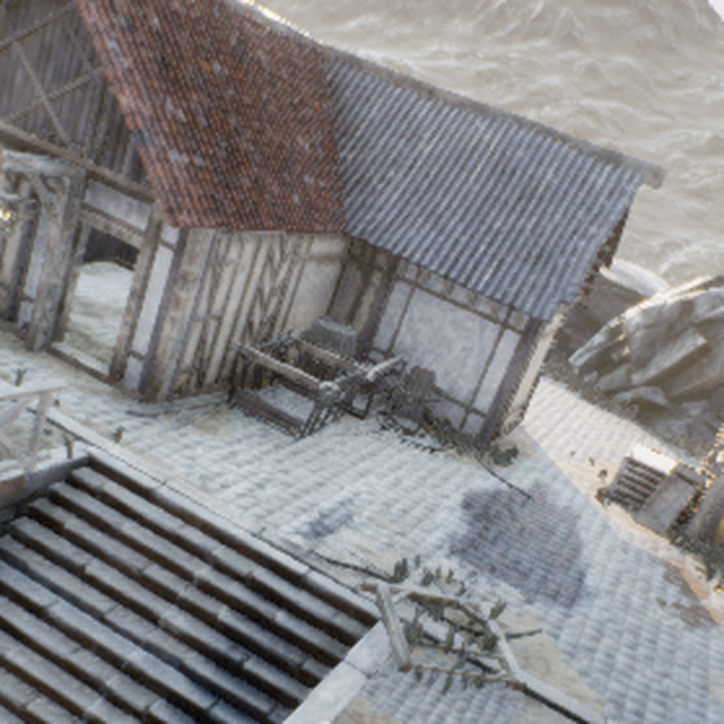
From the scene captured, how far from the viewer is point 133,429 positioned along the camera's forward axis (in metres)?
12.0

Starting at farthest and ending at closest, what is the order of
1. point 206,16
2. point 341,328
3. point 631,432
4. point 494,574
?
1. point 631,432
2. point 341,328
3. point 206,16
4. point 494,574

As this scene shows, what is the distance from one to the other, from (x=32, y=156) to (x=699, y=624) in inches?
465

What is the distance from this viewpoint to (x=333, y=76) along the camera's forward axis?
1808cm

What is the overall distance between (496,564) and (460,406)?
16.7 ft

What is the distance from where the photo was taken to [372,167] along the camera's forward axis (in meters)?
16.9

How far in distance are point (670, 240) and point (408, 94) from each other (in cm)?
4859

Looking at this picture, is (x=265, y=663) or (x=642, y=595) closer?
(x=265, y=663)

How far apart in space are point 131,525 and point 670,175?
73105mm

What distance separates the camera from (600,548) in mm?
13675

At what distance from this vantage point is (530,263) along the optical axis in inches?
603

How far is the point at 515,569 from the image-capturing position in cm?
1184

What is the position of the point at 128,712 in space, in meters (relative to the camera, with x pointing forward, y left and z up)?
(8.79, 2.50, -3.80)

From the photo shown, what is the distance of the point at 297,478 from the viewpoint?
12.3m

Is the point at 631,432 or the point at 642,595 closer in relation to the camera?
the point at 642,595

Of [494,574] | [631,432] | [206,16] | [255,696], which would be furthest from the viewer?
[631,432]

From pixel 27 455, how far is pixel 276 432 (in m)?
4.53

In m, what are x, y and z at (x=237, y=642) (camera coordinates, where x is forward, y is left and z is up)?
(9.35, 1.41, -3.23)

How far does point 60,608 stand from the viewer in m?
9.47

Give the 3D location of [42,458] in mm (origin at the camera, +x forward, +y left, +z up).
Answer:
(10013, 3774, -1181)

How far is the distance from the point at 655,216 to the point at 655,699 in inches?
2367

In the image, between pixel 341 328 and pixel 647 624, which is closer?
pixel 647 624

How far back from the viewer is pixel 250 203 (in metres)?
13.1
